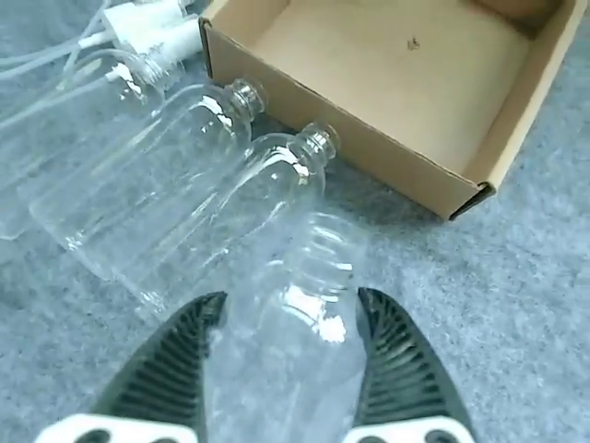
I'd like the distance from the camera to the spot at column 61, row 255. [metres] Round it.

Somewhere near 0.19 metres.

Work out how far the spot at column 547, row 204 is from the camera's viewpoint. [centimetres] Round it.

I'd say 22 centimetres.

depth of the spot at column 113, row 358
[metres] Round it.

Roughly 0.17 metres.

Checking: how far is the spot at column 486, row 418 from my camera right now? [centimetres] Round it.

It's roughly 18 centimetres from the lens.

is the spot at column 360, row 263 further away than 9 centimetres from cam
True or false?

true

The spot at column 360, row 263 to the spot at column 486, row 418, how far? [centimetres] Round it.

~8 centimetres

